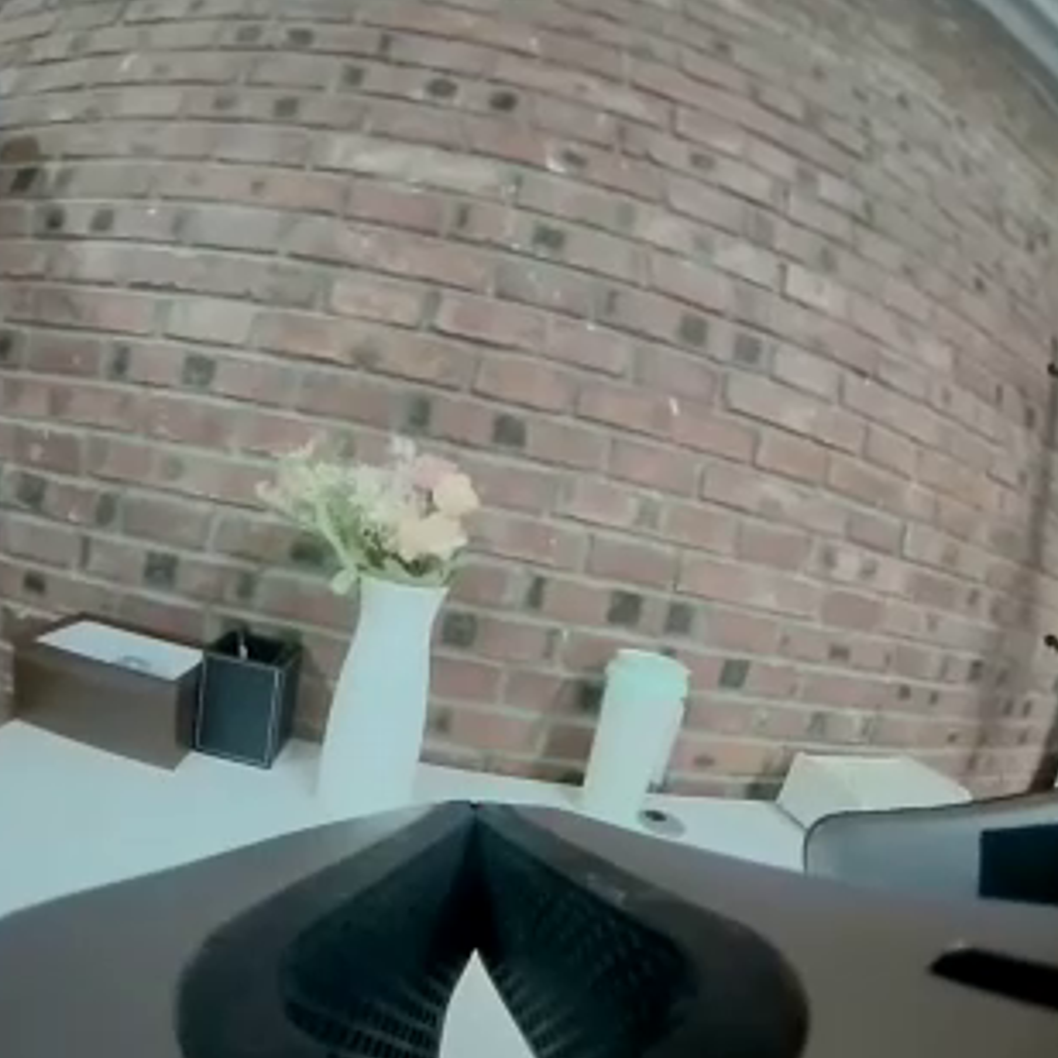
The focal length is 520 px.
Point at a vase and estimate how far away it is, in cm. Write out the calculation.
Position in the image: (376, 719)
Endpoints: (333, 689), (424, 706)
Size in the image = √((424 - 333)² + (706 - 689)²) = 93 px
True size ≈ 8.4 cm
Depth = focal length · true size / size in the image = 520 · 8.4 / 93 = 47.0 cm
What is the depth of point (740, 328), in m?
0.57
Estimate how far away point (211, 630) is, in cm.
57.1
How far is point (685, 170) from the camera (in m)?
0.54
